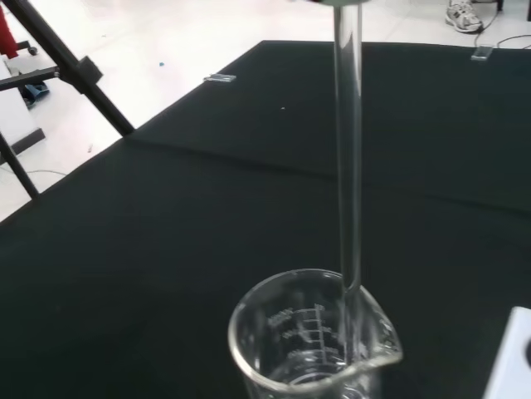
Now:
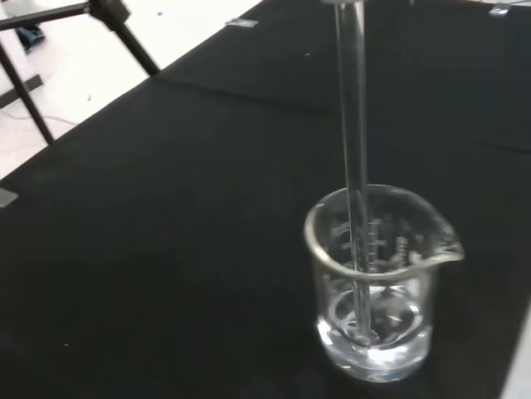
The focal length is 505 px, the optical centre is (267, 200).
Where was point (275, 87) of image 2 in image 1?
[247, 145]
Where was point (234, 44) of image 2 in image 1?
[209, 101]
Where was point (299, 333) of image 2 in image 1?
out of view
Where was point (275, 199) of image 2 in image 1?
[235, 268]
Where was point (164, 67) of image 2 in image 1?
[138, 126]
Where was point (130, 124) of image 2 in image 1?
[96, 188]
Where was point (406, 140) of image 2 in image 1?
[377, 199]
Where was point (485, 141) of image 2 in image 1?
[459, 200]
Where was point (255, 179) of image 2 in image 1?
[217, 247]
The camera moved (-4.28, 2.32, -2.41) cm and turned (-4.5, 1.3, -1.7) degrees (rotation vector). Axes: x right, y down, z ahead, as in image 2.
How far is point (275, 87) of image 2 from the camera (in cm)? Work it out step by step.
Same point in image 1: (247, 145)
Lens distortion: small
Without the rotation = (247, 145) rotated by (4.5, -1.3, 1.7) degrees = (237, 104)
Disparity in x = 237 − 275 = -38 px
Pixels from centre = 237 − 267 = -30 px
Depth = (focal length × move right − pixels from centre × move ahead) / disparity = (505 × (-4.28) − (-30) × (-2.41)) / (-38) = (-2161.4 − 72.3) / (-38) = -2233.7 / (-38) = 58.8 cm
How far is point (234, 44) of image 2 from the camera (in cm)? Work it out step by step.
Same point in image 1: (209, 101)
Lens distortion: small
Without the rotation = (209, 101) rotated by (4.5, -1.3, 1.7) degrees = (200, 57)
Disparity in x = 200 − 234 = -34 px
Pixels from centre = 200 − 267 = -67 px
Depth = (focal length × move right − pixels from centre × move ahead) / disparity = (505 × (-4.28) − (-67) × (-2.41)) / (-34) = (-2161.4 − 161.47) / (-34) = -2322.87 / (-34) = 68.3 cm
